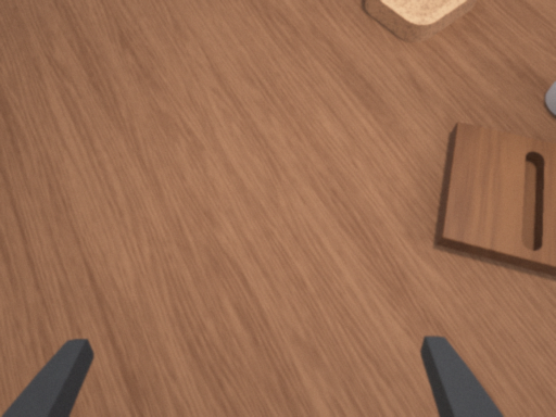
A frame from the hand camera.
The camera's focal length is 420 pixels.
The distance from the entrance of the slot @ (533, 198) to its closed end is 1.1 cm.
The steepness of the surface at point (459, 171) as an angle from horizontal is 0 degrees.
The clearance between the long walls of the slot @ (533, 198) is 1.4 cm.
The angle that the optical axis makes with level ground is 65 degrees.
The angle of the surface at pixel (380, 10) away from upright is 1 degree.
